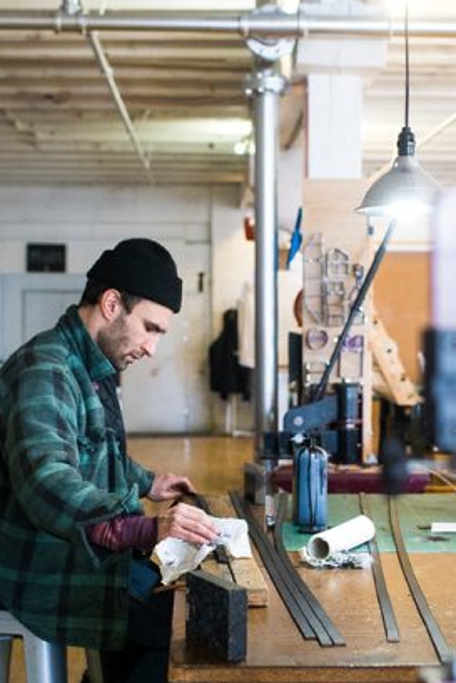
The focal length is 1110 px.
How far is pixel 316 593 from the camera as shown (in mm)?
2242

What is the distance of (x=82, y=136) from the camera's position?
32.9 feet

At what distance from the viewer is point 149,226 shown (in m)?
13.4

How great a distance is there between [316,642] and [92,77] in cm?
617

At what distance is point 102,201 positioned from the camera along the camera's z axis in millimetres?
13375

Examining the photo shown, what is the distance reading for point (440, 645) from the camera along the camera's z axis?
1850mm

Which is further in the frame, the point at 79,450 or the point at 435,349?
the point at 79,450

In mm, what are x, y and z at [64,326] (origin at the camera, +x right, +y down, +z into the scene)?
(-373, -34, 2546)

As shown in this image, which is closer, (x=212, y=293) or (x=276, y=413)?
(x=276, y=413)

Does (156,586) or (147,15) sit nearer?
(156,586)

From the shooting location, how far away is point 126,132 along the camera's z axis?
9.85 meters

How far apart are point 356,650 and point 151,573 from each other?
959mm

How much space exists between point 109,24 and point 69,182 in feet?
27.0

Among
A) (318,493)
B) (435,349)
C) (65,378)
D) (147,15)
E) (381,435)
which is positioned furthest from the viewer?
(381,435)

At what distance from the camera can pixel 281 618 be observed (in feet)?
6.72

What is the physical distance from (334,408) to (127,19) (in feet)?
7.61

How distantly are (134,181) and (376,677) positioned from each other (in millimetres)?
11707

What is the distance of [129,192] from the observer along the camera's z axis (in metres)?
13.4

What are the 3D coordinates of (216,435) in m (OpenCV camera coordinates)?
(-0.14, 1.13, 13.42)

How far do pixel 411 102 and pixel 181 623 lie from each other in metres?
7.05

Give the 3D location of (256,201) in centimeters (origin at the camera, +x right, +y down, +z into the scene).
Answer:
(14, -71, 562)

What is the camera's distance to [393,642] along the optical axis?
189 cm

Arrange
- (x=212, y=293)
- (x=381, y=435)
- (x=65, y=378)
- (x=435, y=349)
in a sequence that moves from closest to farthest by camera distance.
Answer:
(x=435, y=349), (x=65, y=378), (x=381, y=435), (x=212, y=293)
